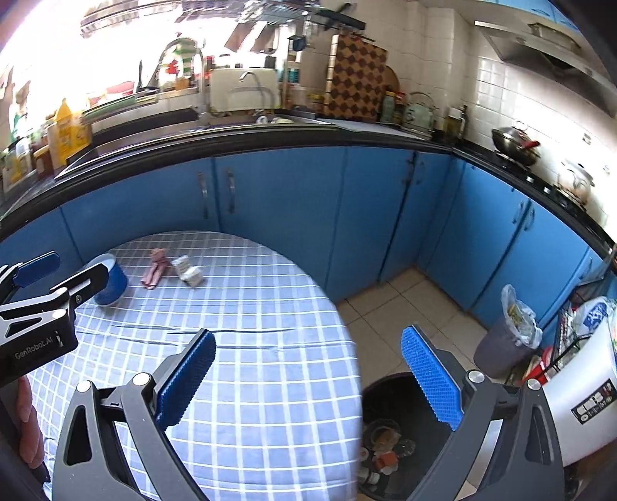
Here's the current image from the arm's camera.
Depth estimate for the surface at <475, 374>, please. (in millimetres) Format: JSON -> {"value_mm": 62}
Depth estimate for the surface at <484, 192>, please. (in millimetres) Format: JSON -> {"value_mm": 858}
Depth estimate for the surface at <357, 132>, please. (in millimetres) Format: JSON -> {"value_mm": 614}
